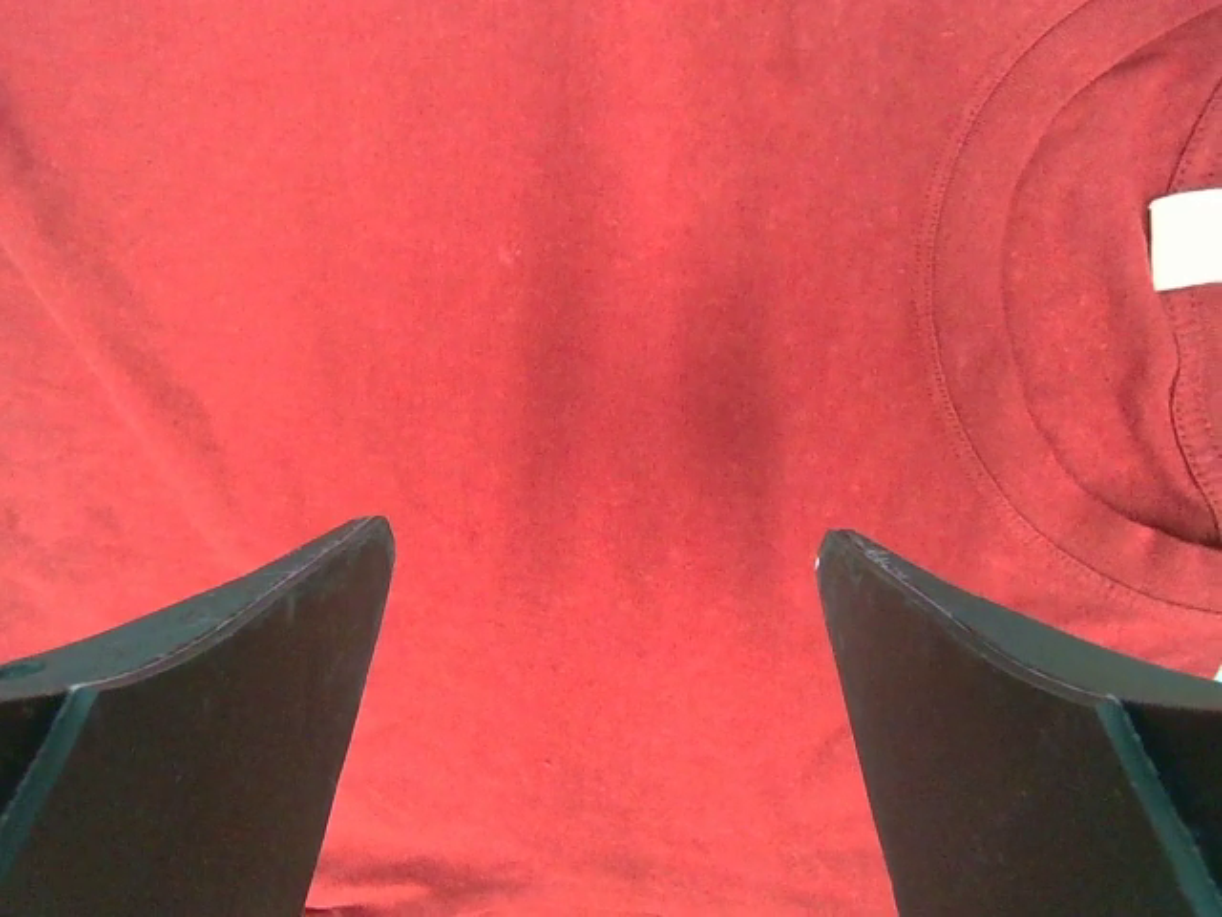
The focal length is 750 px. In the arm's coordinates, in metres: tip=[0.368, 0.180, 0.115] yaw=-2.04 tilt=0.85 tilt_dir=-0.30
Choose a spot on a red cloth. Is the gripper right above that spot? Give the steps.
Red cloth: pixel (631, 297)
Going straight down, the gripper lands at: (662, 500)
Offset right in the image: about -0.011 m
Offset up in the image: about 0.065 m
Image right, in the arm's axes = (cos(yaw), sin(yaw)) = (cos(-2.04), sin(-2.04)) = (-0.452, -0.892)
Image up, in the arm's axes = (-sin(yaw), cos(yaw)) = (0.892, -0.452)
Move = offset right * image right + offset up * image up = -0.011 * (-0.452, -0.892) + 0.065 * (0.892, -0.452) = (0.063, -0.020) m
New position = tip + move = (0.368, 0.180) + (0.063, -0.020) = (0.431, 0.160) m
Length of the move = sqrt(0.063^2 + (-0.020)^2) = 0.066 m
Lined up (within 0.02 m)? 0.066 >= 0.02, so no
